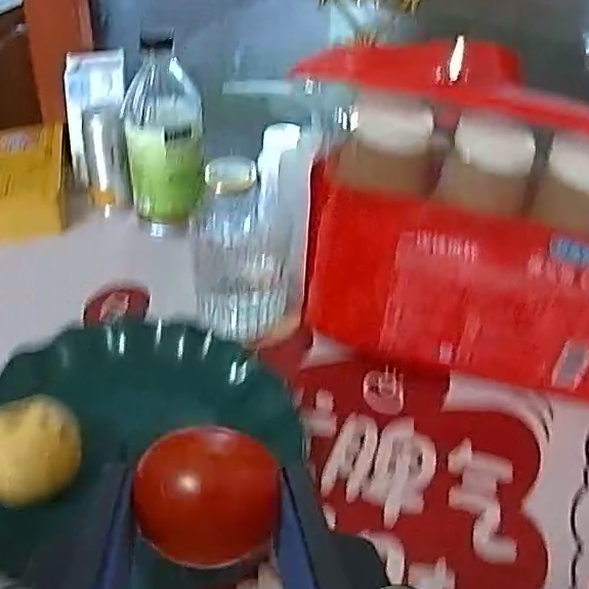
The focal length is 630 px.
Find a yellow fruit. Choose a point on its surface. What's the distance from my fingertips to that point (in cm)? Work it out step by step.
Where the fingertips would meet: at (208, 492), depth ~ 12.9 cm
Yellow fruit: at (25, 446), depth ~ 36.8 cm
Ahead = object depth - fingertip depth = 36.8 - 12.9 = 23.9 cm
Right of the fingertips ~ -11.0 cm
Down from the fingertips ~ 4.1 cm
Total distance = sqrt(ahead**2 + right**2 + down**2) = sqrt(23.9**2 + (-11.0)**2 + 4.1**2) = 26.6 cm
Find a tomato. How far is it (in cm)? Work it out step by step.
Pixel: (207, 494)
Opposite edges: (132, 498), (281, 498)
Size in the image = 281 - 132 = 149 px
Actual size ~ 2.8 cm
Distance = focal length * actual size / size in the image = 630 * 2.8 / 149 = 11.8 cm
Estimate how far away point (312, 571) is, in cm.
8.8
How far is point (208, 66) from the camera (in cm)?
62.0
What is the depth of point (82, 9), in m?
0.620
